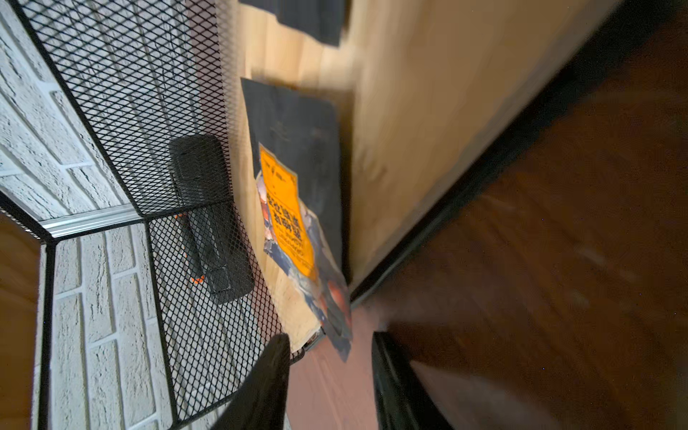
Relative to the end effector, the orange label located at <294, 208> falls on the left.
In the wrist camera image, pointing straight at the orange label located at <294, 208> requires the gripper to move up.
